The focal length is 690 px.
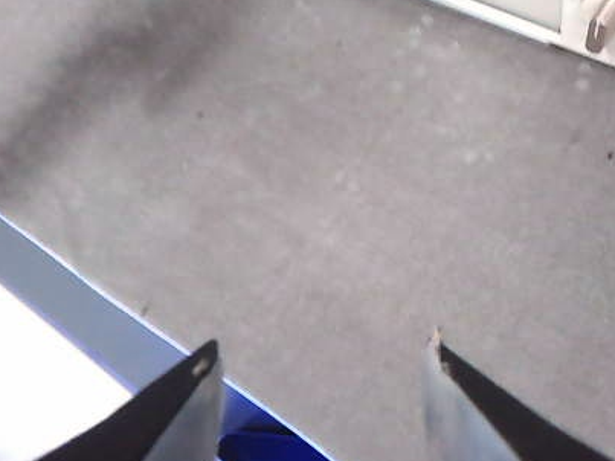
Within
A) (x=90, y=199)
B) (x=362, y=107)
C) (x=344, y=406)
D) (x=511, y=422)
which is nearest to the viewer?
(x=511, y=422)

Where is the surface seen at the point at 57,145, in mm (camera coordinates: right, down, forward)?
(-209, -71, 582)

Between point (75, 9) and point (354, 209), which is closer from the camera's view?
point (354, 209)

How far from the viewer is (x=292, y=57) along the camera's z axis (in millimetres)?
544

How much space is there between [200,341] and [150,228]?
10.2 cm

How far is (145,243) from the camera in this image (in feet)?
1.708

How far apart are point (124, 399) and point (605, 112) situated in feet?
1.240

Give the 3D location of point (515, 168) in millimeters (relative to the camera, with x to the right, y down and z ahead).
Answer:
(138, -41, 455)

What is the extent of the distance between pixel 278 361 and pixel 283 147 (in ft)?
0.526

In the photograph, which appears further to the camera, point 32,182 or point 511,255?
point 32,182

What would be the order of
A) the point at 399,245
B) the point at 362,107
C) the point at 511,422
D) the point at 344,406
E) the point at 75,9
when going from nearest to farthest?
the point at 511,422 < the point at 344,406 < the point at 399,245 < the point at 362,107 < the point at 75,9

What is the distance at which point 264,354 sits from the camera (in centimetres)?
46.0

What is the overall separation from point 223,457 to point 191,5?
0.410 m

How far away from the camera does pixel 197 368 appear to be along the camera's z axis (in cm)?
11.4

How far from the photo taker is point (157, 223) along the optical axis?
52.4cm

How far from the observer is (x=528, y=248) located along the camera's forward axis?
433 millimetres

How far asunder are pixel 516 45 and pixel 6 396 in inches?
17.52

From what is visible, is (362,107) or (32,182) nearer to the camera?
(362,107)

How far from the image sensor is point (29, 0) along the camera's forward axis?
0.660 metres

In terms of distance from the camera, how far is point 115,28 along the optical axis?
0.614 meters

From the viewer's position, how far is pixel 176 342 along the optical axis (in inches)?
19.01

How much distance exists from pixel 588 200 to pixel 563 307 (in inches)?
2.83

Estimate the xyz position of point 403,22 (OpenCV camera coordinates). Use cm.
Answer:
(7.4, -16.0, 52.6)
